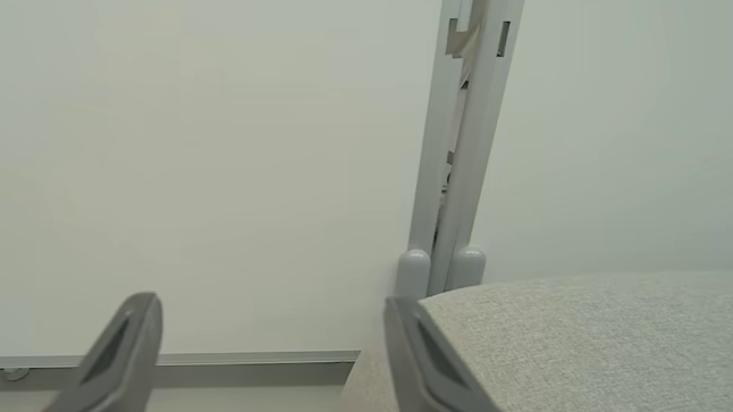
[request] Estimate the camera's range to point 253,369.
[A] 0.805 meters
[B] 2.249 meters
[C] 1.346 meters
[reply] [A] 0.805 meters
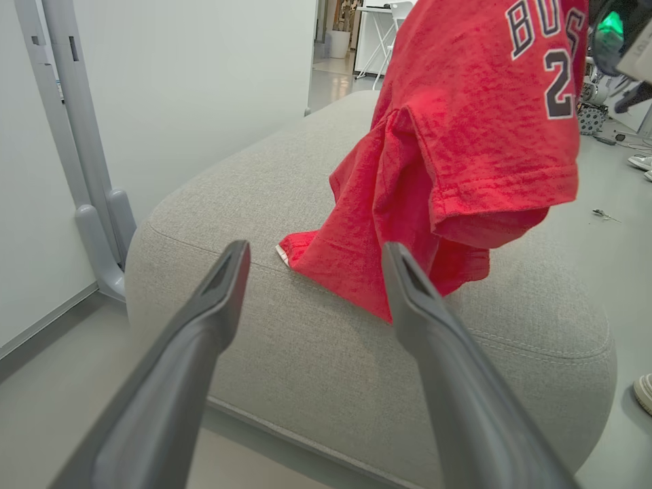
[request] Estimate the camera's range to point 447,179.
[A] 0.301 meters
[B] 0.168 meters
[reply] [B] 0.168 meters
